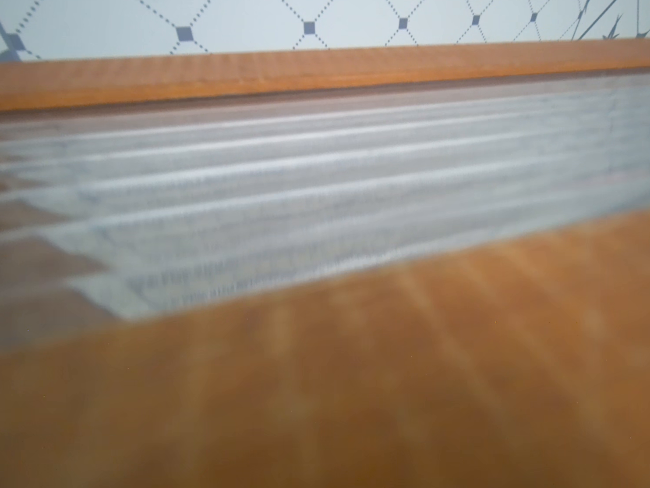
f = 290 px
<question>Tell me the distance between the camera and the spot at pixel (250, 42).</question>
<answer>Roughly 17.4 centimeters.</answer>
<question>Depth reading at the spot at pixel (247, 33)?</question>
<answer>It's 17.0 centimeters away.</answer>
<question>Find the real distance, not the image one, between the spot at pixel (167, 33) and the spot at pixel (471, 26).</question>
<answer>My estimate is 21.2 centimeters.</answer>
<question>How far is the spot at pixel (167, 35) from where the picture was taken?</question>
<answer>That's 15.8 centimeters.</answer>
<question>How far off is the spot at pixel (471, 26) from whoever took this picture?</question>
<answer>That's 22.0 centimeters.</answer>
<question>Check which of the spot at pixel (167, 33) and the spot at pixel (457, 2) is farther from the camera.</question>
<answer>The spot at pixel (457, 2) is the more distant one.</answer>
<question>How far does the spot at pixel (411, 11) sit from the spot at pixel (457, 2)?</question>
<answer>Approximately 4.0 centimeters.</answer>
